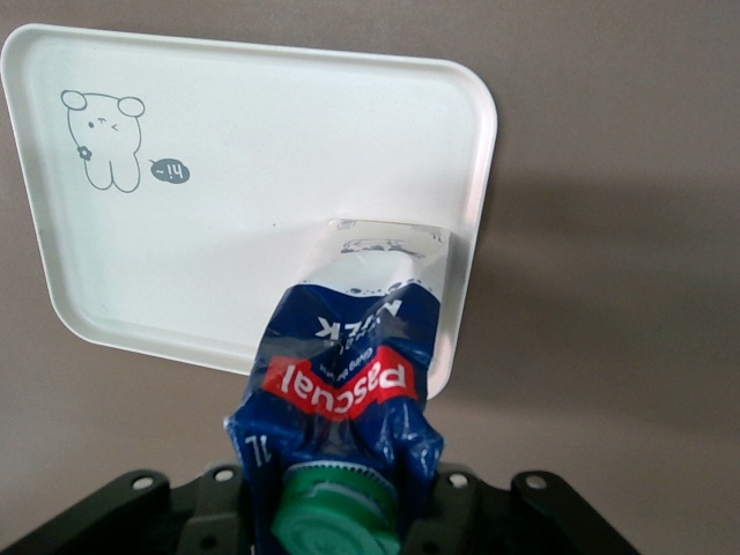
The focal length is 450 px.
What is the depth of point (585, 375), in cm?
29.1
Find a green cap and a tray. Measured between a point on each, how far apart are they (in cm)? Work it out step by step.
Green cap: at (338, 509), depth ≈ 9.9 cm
Tray: at (189, 164), depth ≈ 29.2 cm
Gap across the image ≈ 16.9 cm
Depth gap = 29.2 - 9.9 = 19.3 cm
Distance = √(gap across the image² + depth gap²) = √(16.9² + 19.3²) = 25.7 cm
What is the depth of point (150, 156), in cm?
29.5
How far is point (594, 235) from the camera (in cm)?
25.8
